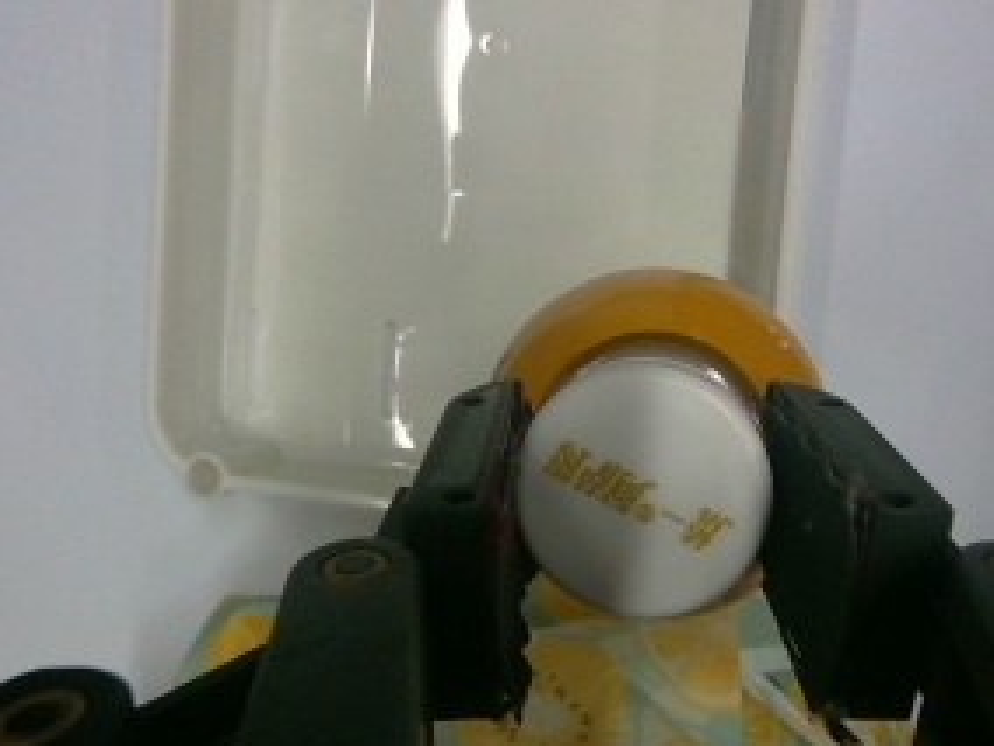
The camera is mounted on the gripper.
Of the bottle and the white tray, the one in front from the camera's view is the bottle.
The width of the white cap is 3.0 centimetres.
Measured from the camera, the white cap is 9.1 centimetres away.
